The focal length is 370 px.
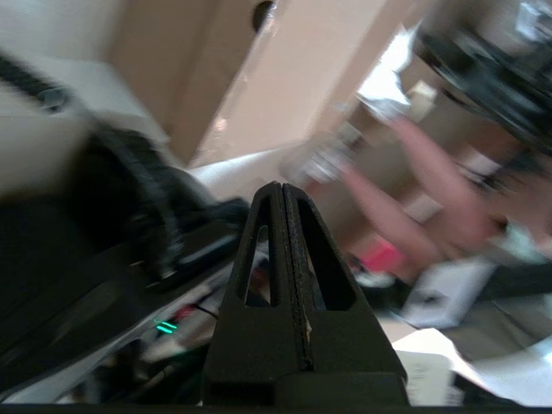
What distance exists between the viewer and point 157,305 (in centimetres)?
34.6

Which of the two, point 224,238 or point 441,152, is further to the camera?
point 441,152

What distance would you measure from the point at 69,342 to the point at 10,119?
0.751 ft

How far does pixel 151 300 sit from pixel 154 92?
0.655 ft

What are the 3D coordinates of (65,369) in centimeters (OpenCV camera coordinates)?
(-19.3, 14.9, 32.4)

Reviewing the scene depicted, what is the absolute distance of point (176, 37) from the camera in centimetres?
32.2

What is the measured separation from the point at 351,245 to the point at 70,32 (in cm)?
116.1

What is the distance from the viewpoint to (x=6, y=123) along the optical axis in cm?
35.5

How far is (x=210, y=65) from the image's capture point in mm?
307

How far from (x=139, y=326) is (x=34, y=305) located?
10.4cm

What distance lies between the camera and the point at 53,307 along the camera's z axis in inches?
13.16

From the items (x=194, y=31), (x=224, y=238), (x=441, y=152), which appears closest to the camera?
(x=194, y=31)

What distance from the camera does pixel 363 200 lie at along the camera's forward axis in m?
1.167

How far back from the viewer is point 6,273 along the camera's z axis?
36.9cm

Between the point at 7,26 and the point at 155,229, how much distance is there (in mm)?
213

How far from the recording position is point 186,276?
38.0 centimetres

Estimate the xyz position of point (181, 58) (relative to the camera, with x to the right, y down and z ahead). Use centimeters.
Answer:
(-8.4, -13.1, 32.4)

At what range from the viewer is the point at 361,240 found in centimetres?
132.9

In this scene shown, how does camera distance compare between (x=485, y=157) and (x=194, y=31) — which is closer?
(x=194, y=31)

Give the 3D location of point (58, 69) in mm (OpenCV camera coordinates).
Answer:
(-214, -136, 351)

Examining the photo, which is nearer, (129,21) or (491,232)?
(129,21)

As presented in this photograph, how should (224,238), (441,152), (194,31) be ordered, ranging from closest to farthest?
1. (194,31)
2. (224,238)
3. (441,152)

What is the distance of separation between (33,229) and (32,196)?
0.089 metres
